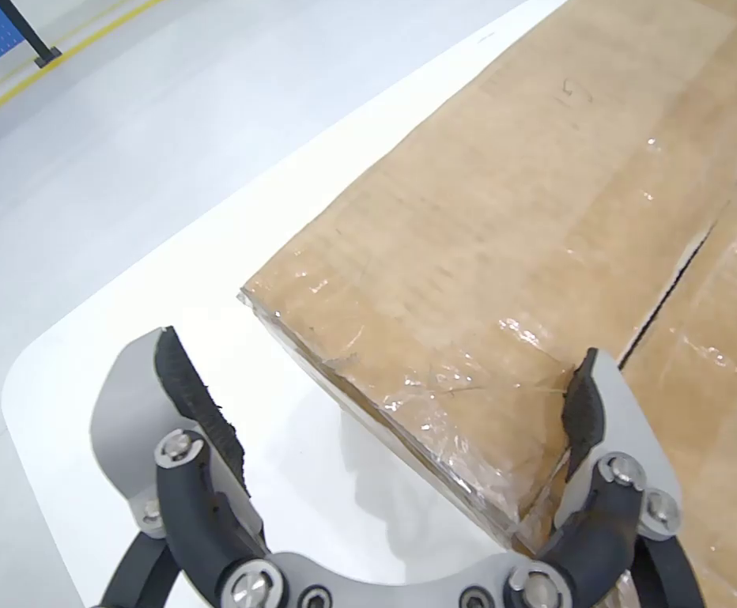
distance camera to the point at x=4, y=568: 34.5 in
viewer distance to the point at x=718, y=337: 4.5 in
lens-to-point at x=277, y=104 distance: 60.5 in
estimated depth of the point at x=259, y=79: 64.1 in
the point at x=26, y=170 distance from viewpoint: 62.4 in
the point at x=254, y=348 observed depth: 12.1 in
